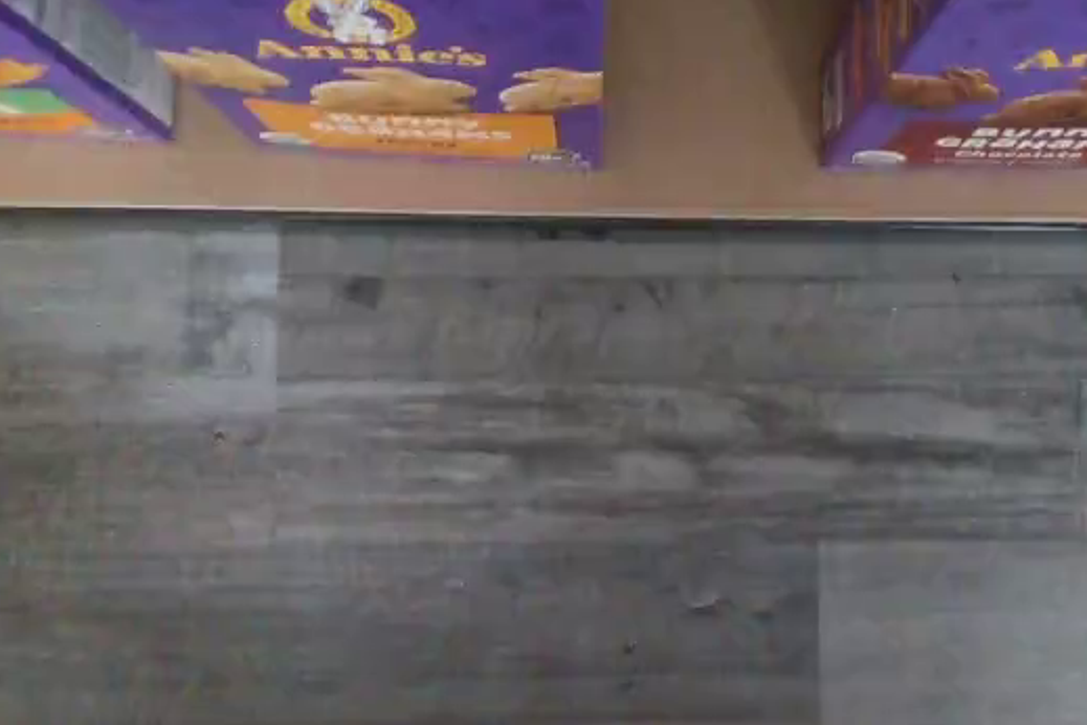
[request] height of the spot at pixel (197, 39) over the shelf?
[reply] About 147 mm
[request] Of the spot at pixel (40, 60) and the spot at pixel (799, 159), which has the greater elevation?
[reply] The spot at pixel (40, 60)
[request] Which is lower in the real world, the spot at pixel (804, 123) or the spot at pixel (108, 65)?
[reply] The spot at pixel (804, 123)
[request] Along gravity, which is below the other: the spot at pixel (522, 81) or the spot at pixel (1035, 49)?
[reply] The spot at pixel (522, 81)
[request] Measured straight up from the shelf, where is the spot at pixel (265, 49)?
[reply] About 142 mm
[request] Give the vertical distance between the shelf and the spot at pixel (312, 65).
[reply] About 128 mm
